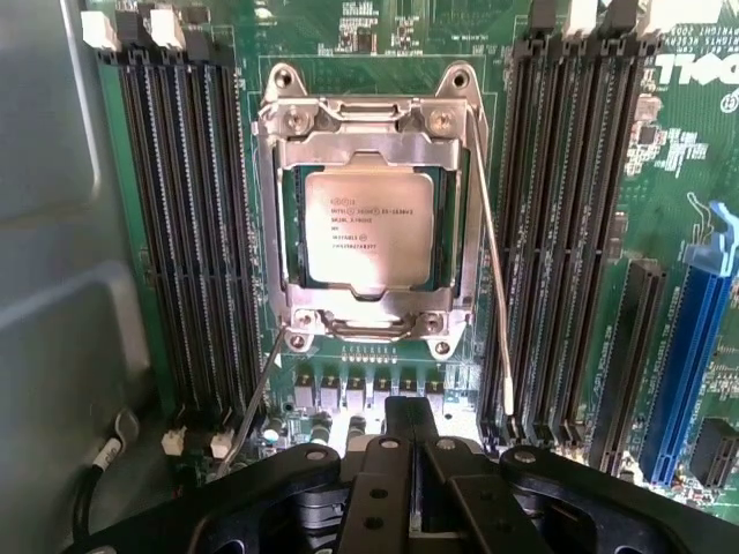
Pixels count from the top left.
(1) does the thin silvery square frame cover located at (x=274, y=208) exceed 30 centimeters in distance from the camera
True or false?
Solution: false
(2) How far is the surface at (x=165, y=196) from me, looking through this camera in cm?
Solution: 15.7 centimeters
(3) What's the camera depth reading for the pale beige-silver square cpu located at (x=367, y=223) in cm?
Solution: 15.1 centimeters
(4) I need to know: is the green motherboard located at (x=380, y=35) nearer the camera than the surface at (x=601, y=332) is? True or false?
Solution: true
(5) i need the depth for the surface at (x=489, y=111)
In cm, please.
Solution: 14.2 centimeters
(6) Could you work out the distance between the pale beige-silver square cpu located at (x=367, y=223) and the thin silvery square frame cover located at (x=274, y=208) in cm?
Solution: 3.3 centimeters
